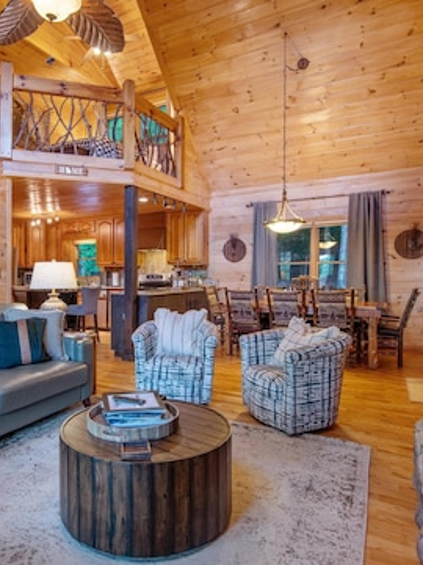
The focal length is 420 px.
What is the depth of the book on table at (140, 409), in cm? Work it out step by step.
Endpoints: (102, 413), (168, 410)
Actual span: about 32.1 cm
Span in the image = sqrt((168 - 102)^2 + (413 - 410)^2) = 66 px
Distance = focal length * actual span / span in the image = 420 * 32.1 / 66 = 204.3 cm
